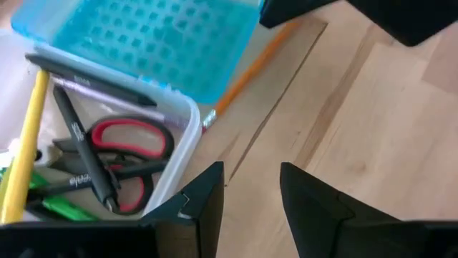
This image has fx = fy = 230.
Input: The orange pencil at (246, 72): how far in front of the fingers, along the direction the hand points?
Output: 12 cm
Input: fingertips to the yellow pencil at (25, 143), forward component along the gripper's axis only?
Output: 7 cm
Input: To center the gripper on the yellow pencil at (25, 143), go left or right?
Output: left
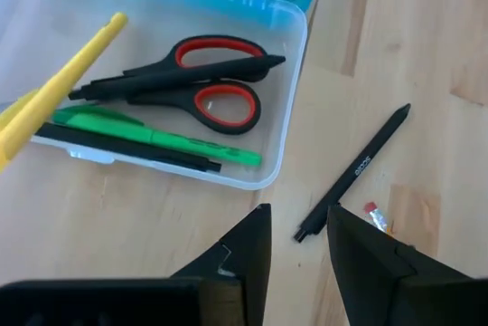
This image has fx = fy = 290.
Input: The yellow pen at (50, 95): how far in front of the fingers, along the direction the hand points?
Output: 9 cm
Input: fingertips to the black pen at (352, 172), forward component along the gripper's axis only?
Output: 12 cm
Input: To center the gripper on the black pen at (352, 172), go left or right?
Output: right
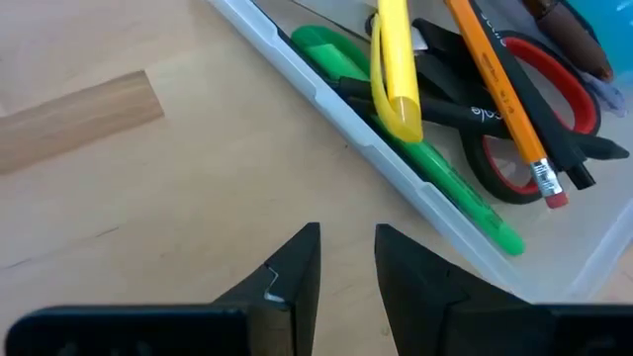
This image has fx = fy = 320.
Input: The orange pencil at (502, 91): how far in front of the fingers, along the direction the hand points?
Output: 4 cm
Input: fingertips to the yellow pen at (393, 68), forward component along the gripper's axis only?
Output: 3 cm
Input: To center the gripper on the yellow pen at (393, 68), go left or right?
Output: right
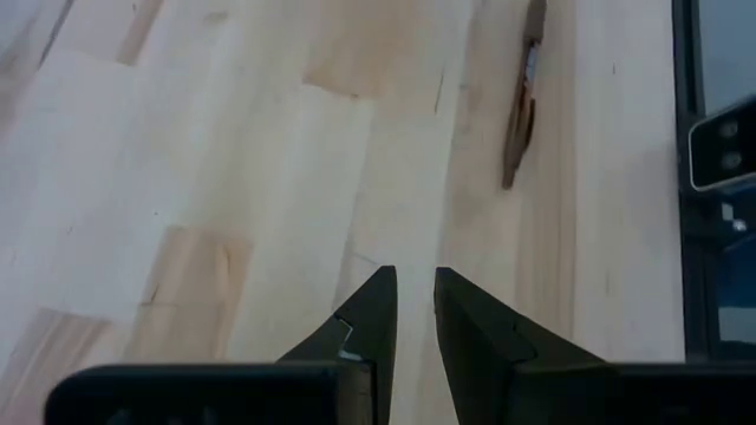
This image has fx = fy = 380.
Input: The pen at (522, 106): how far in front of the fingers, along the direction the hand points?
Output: 15 cm
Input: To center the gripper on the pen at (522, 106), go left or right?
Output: right
